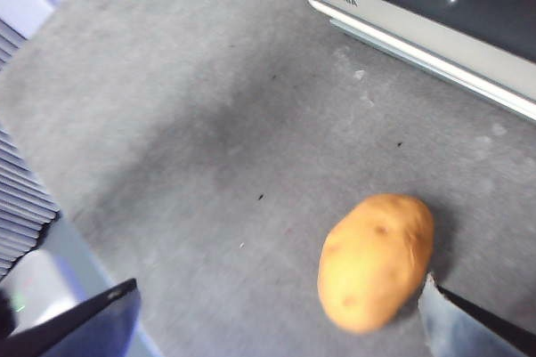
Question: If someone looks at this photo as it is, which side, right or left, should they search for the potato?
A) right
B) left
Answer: A

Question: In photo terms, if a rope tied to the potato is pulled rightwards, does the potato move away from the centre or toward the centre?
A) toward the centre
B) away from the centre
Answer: B

